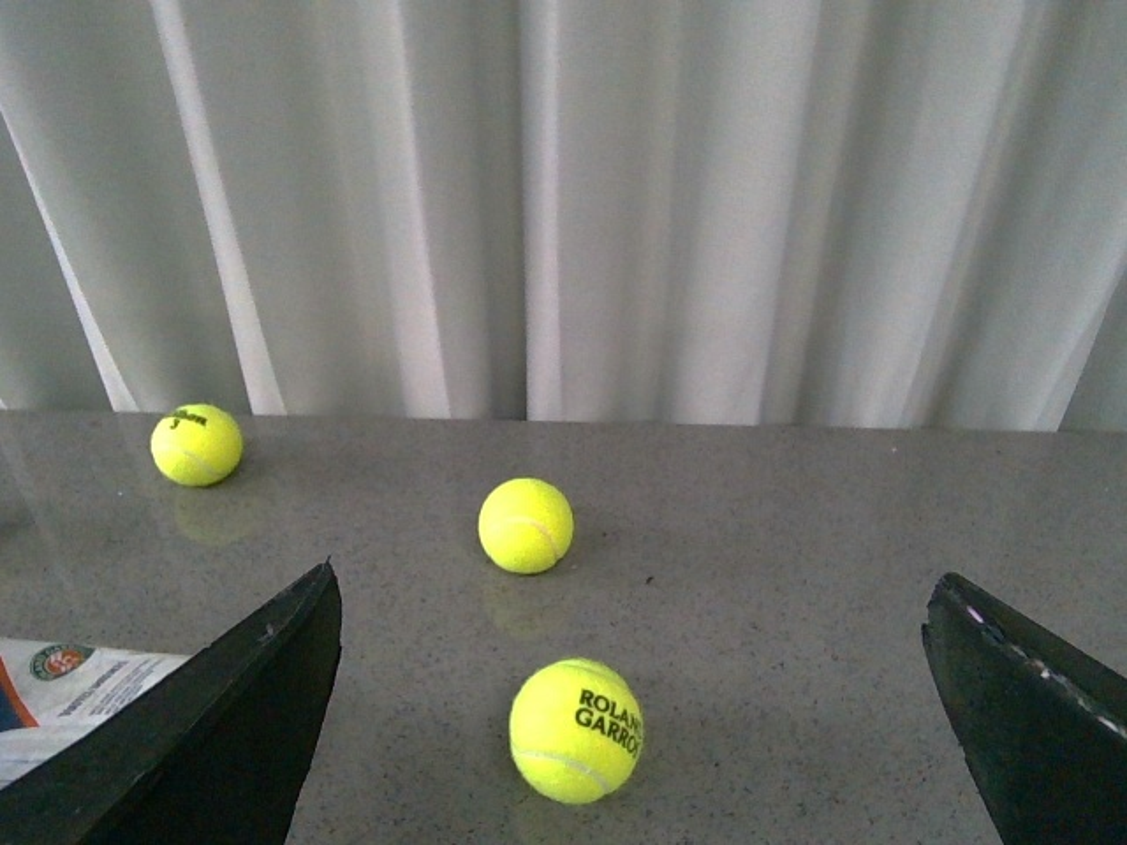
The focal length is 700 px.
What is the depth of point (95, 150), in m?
0.590
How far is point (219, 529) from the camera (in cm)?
55.4
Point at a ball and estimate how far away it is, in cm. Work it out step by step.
Position in the image: (576, 729)
Endpoints: (544, 668), (606, 792)
Size in the image = √((606 − 544)² + (792 − 668)²) = 139 px
Real size ≈ 6.5 cm
Distance = focal length × real size ÷ size in the image = 700 × 6.5 ÷ 139 = 32.7 cm
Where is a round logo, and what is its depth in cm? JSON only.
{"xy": [53, 661], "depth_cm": 38.0}
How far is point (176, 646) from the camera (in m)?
0.448
